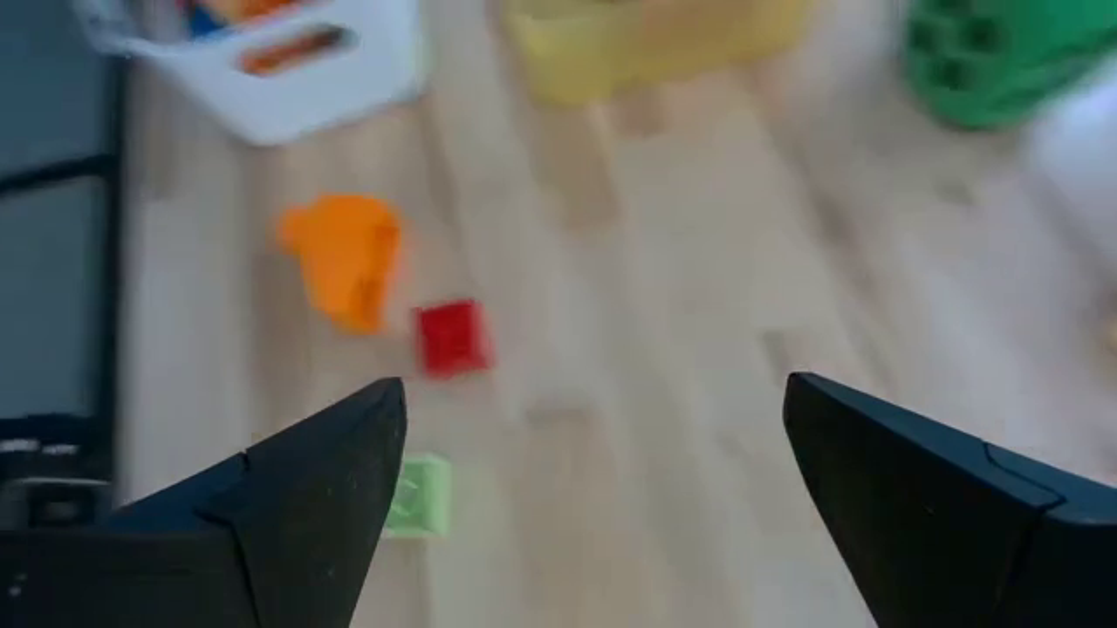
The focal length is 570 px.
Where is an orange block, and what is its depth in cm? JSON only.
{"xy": [346, 259], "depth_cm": 27.3}
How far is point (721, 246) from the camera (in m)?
0.296
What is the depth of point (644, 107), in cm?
33.2
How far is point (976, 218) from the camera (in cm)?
29.0
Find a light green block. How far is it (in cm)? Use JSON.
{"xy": [416, 494], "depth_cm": 24.2}
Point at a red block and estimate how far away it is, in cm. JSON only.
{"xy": [452, 337], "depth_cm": 26.9}
